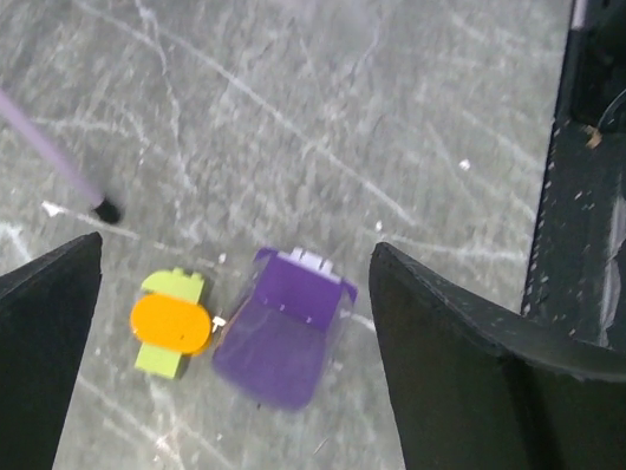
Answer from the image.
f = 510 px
**In a camera frame with z pointing forward, is the z-offset from the metronome at (284,326) to the block at (170,322) negative or positive?**
positive

**Dragging the block at (170,322) to the right in the image: away from the centre or toward the centre?**
toward the centre

**Listing the metronome at (284,326) and the block at (170,322) by position from left to right, someone accidentally reversed the order. Which ended up last, the block at (170,322) or the metronome at (284,326)?**
the block

